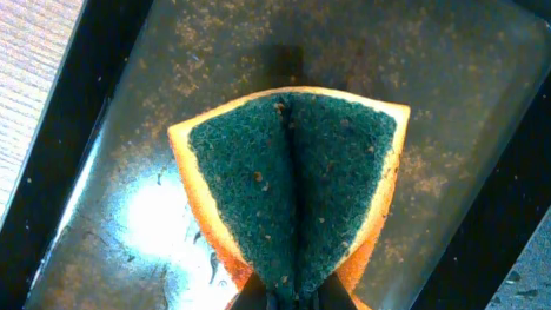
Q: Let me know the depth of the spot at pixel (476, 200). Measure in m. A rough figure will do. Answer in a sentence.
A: The spot at pixel (476, 200) appears at a camera distance of 0.18 m.
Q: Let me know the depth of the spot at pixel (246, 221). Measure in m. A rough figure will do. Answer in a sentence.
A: The spot at pixel (246, 221) appears at a camera distance of 0.08 m.
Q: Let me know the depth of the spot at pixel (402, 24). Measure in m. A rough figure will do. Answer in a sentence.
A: The spot at pixel (402, 24) appears at a camera distance of 0.16 m.
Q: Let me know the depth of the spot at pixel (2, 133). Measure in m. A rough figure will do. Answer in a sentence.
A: The spot at pixel (2, 133) appears at a camera distance of 0.17 m.
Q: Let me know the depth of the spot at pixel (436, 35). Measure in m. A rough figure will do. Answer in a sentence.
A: The spot at pixel (436, 35) appears at a camera distance of 0.17 m.
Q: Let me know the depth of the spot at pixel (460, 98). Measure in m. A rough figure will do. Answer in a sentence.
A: The spot at pixel (460, 98) appears at a camera distance of 0.17 m.
